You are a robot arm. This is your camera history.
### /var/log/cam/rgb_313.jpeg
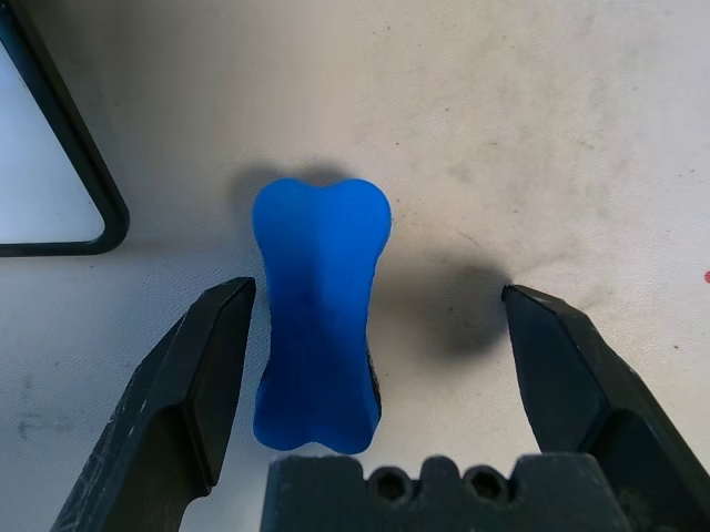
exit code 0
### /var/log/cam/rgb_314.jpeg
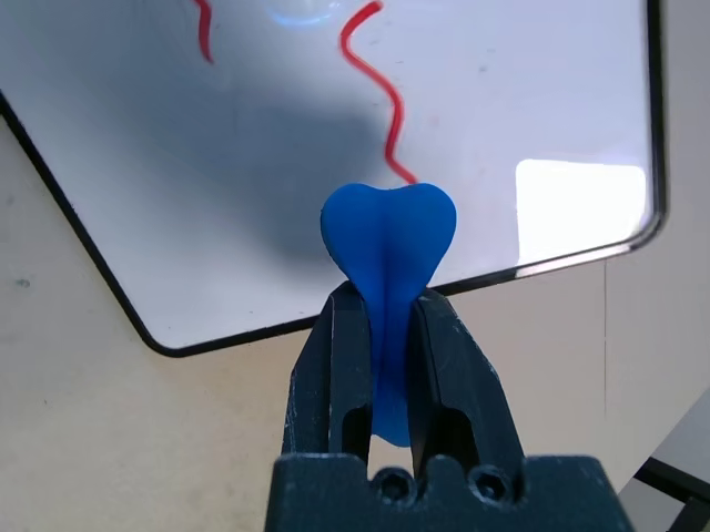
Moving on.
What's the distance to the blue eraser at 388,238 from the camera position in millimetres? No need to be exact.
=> approx. 104 millimeters
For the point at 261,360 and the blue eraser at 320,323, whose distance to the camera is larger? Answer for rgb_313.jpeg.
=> the point at 261,360
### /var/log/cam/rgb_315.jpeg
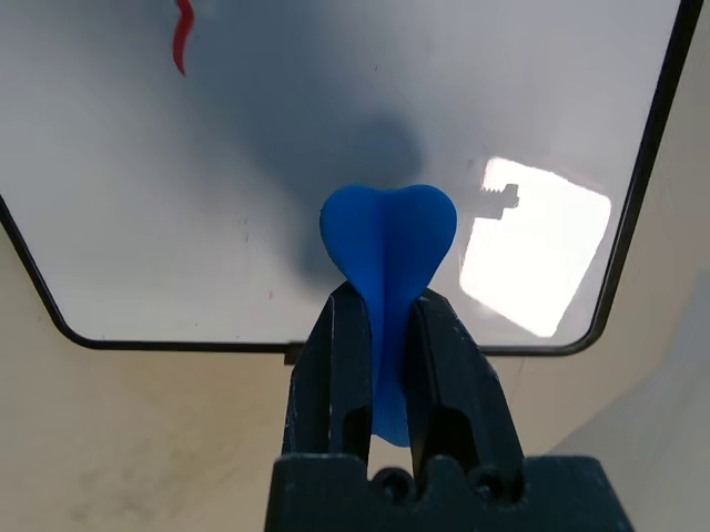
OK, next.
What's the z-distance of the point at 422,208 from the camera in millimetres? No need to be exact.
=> approx. 104 millimeters
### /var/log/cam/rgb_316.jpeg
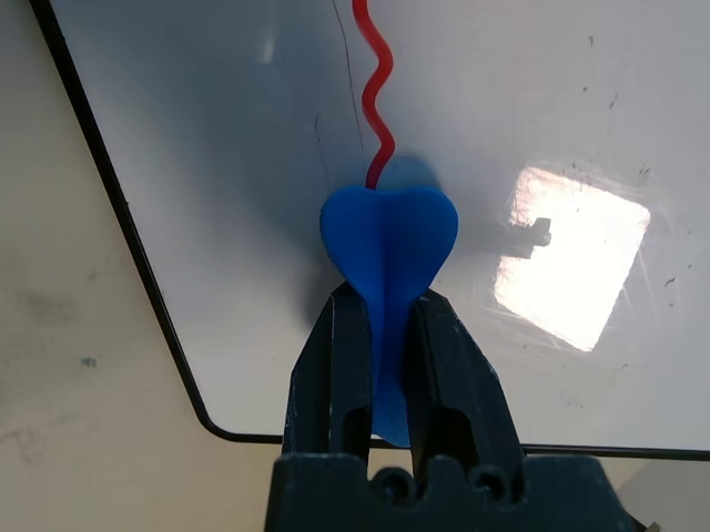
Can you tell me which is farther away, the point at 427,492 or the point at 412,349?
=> the point at 412,349
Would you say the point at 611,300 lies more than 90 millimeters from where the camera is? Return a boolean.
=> true
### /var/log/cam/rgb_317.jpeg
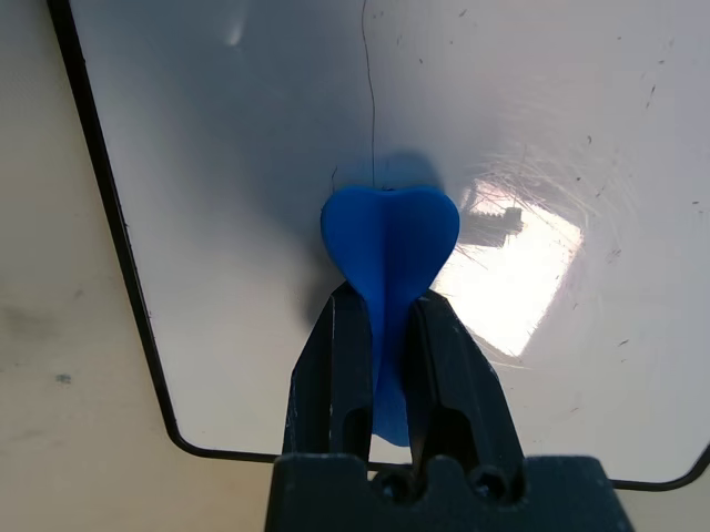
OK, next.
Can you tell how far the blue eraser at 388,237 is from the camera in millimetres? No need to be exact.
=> approx. 107 millimeters
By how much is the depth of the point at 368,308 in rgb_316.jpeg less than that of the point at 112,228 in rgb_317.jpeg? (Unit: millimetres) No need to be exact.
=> 24 millimeters
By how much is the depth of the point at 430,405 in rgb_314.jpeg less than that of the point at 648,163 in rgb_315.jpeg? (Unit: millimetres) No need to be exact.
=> 57 millimeters
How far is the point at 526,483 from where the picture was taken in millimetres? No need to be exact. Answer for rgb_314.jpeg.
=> approx. 62 millimeters
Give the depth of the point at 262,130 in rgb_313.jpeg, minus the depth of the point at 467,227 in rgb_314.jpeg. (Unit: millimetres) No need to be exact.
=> -43 millimeters
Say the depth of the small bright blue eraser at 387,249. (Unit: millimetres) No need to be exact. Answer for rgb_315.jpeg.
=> approx. 105 millimeters
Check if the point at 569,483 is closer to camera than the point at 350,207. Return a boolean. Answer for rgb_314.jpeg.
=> true
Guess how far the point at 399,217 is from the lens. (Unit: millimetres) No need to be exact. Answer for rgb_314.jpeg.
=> approx. 105 millimeters
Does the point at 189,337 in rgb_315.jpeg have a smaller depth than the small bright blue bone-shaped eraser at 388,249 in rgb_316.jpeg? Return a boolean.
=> false
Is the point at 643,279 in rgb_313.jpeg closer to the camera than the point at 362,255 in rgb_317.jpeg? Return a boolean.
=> false
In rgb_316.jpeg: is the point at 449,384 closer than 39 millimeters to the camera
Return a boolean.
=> false
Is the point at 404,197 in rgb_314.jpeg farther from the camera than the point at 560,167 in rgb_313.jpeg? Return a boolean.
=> false
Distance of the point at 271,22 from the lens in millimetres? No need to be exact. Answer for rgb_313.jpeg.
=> approx. 119 millimeters
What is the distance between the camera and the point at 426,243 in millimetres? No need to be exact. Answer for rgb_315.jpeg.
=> approx. 105 millimeters
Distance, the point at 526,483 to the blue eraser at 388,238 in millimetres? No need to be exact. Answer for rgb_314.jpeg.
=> approx. 59 millimeters
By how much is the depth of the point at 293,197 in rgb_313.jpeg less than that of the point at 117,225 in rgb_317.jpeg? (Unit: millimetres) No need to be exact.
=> 22 millimeters
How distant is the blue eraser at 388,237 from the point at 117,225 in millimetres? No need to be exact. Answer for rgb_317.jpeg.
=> approx. 83 millimeters
